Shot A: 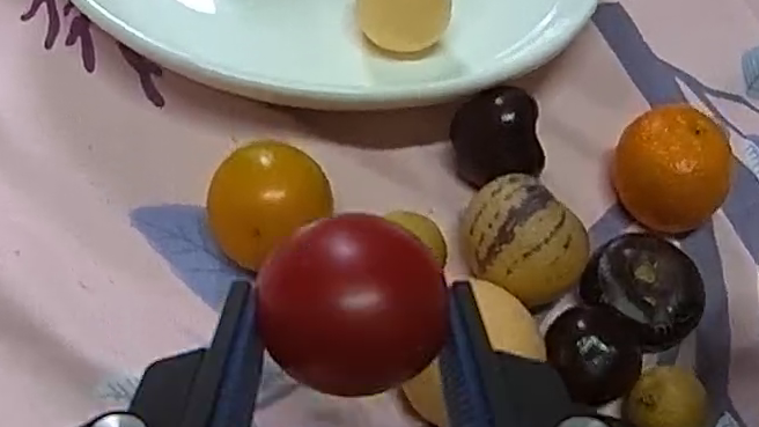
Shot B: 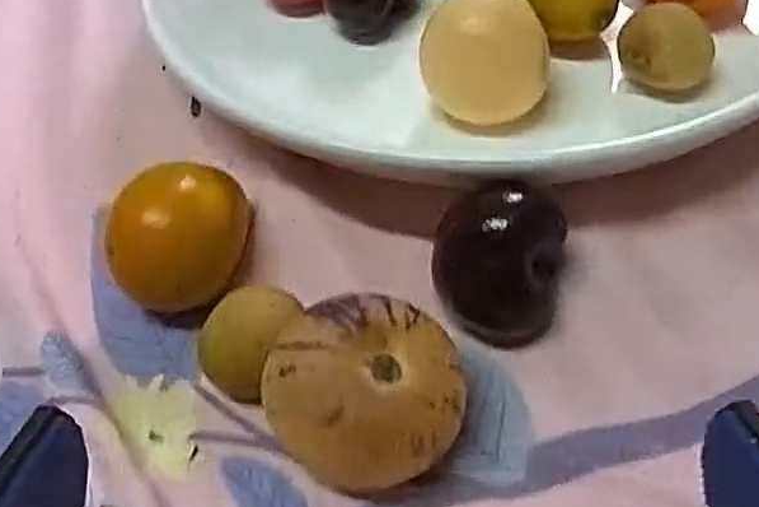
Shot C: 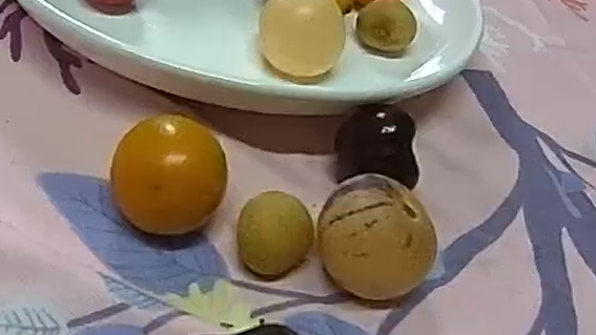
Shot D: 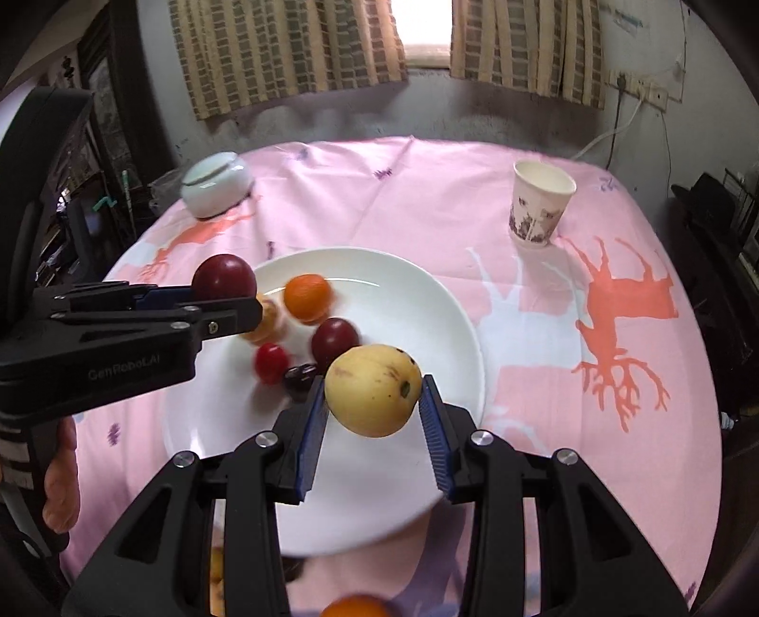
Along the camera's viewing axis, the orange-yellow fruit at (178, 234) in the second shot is 7.4 inches out.
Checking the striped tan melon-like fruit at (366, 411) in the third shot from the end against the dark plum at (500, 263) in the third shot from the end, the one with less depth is the striped tan melon-like fruit.
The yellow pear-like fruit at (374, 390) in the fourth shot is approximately 1.4 inches in width.
